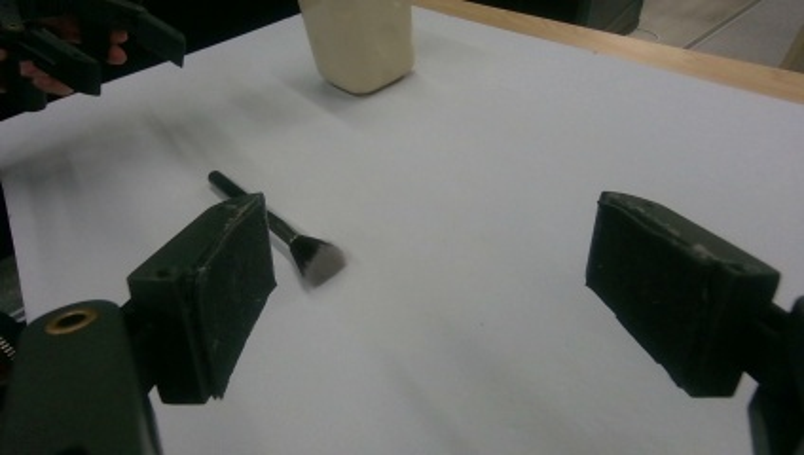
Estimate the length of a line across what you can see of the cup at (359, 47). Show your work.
Actual span ~ 9.5 cm
Edges: (311, 47), (412, 47)
Span in pixels = 412 - 311 = 101 px
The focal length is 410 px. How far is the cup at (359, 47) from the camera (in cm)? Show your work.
Depth = focal length * actual span / span in pixels = 410 * 9.5 / 101 = 38.6 cm
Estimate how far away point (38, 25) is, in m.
0.261
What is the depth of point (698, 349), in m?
0.072
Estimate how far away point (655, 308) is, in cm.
8.1
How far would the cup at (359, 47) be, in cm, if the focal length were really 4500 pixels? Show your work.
Depth = focal length * actual span / span in pixels = 4500 * 9.5 / 101 = 423.3 cm
